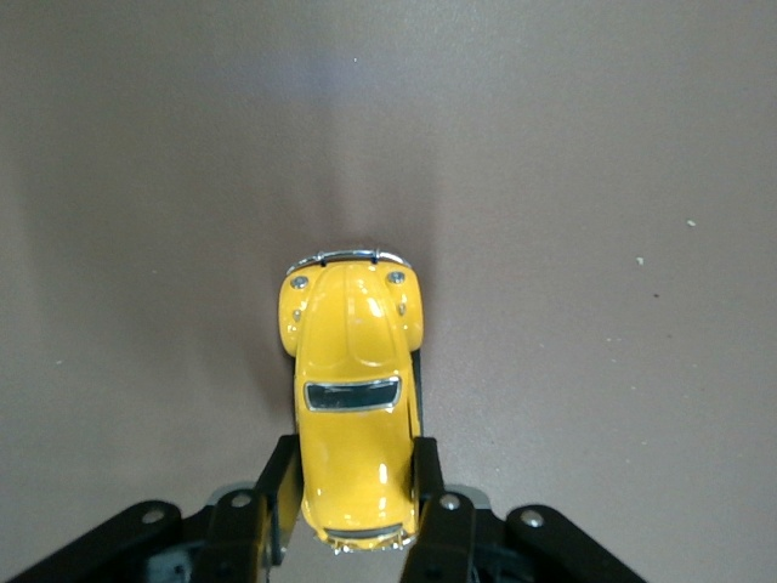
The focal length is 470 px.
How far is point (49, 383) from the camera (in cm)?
16.1
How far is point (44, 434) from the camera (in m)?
0.17
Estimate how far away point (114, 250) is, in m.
0.15
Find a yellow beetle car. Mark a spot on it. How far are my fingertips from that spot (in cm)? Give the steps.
Where the fingertips would meet: pixel (360, 464), depth ~ 16.4 cm
Yellow beetle car: pixel (349, 304), depth ~ 14.0 cm
Forward = object depth - fingertip depth = 14.0 - 16.4 = -2.4 cm
Right of the fingertips ~ -0.2 cm
Down from the fingertips ~ -5.7 cm
Total distance = sqrt(forward**2 + right**2 + down**2) = sqrt((-2.4)**2 + (-0.2)**2 + (-5.7)**2) = 6.2 cm
